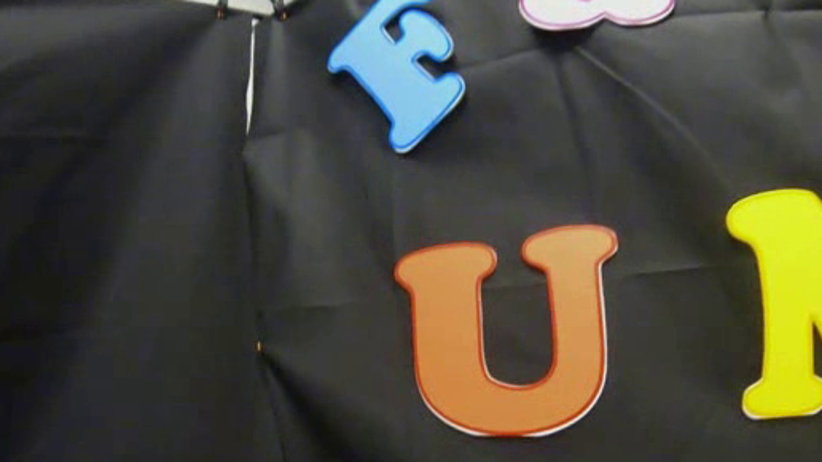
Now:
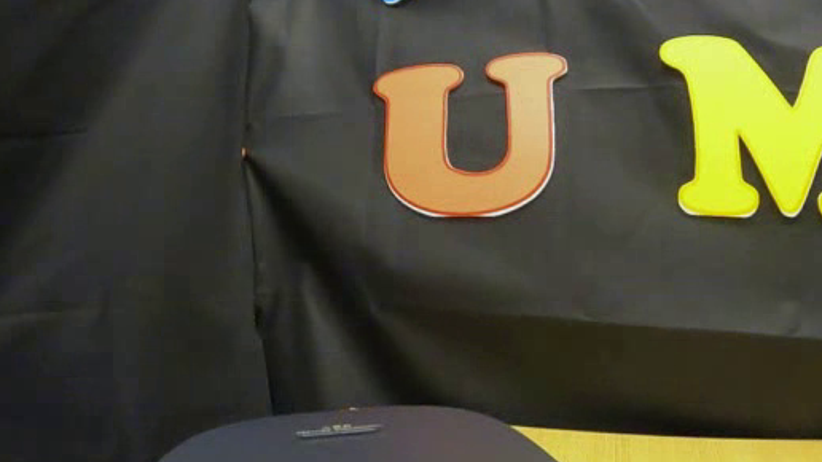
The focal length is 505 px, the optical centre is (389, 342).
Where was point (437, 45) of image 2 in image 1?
[461, 211]
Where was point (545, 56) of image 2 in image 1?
[590, 230]
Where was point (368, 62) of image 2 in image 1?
[385, 234]
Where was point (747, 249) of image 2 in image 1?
[811, 444]
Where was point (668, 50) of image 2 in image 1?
[736, 215]
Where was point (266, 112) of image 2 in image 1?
[278, 298]
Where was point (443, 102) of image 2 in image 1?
[476, 295]
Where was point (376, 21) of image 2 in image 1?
[388, 176]
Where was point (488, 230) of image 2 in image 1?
[535, 450]
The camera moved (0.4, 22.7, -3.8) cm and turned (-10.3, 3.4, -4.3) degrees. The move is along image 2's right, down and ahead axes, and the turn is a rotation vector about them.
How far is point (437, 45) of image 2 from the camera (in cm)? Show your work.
Same point in image 1: (461, 211)
Lens distortion: too large to triangulate
Estimated depth ≈ 68.1 cm
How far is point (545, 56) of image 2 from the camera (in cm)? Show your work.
Same point in image 1: (590, 230)
Lens distortion: too large to triangulate
Estimated depth ≈ 59.6 cm
